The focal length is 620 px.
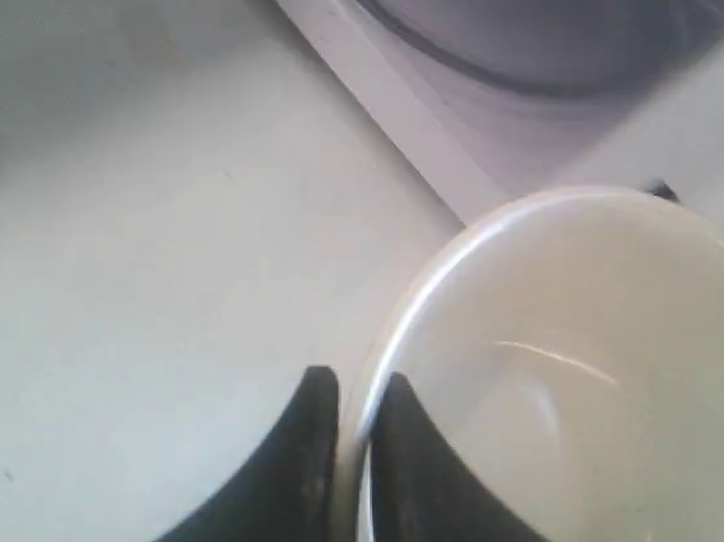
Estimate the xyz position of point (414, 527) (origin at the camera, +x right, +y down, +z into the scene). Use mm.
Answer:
(6, 28, 70)

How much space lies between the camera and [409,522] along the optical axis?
71mm

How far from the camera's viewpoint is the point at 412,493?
7.8 centimetres

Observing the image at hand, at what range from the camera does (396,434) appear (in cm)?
9.2

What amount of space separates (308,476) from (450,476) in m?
0.02

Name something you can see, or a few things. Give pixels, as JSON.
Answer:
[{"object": "bowl", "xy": [563, 396]}]

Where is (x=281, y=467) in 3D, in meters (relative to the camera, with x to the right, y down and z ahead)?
(-0.010, 0.026, 0.082)

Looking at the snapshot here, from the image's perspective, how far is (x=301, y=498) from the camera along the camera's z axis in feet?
0.25

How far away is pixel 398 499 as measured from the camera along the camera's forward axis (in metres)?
0.08

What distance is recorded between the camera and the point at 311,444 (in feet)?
0.29

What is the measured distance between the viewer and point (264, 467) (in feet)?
0.27

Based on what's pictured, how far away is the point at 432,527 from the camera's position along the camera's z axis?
2.77 inches
